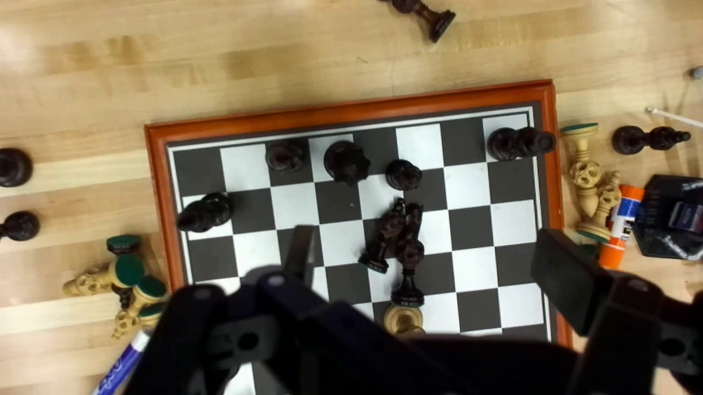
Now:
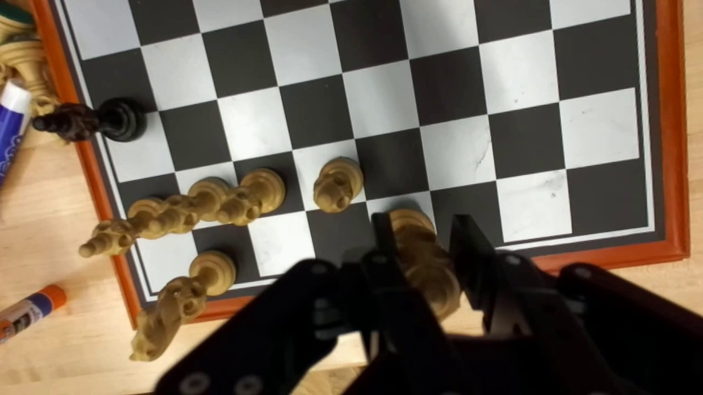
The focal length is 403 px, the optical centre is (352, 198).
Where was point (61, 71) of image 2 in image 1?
hidden
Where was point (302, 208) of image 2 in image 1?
out of view
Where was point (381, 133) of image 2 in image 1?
hidden
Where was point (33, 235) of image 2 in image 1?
out of view
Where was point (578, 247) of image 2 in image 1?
out of view
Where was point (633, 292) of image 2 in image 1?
on the gripper
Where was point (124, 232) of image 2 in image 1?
out of view
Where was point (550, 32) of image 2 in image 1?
[502, 329]
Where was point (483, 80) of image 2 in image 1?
hidden
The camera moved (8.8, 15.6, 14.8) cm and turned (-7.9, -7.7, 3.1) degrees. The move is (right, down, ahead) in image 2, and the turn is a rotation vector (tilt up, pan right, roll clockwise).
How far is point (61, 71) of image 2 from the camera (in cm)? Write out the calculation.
Match in image 1: hidden, so can't triangulate
Depth: about 26.3 cm
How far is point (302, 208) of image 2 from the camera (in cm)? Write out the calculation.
Match in image 1: out of view, so can't triangulate
Depth: about 26.3 cm
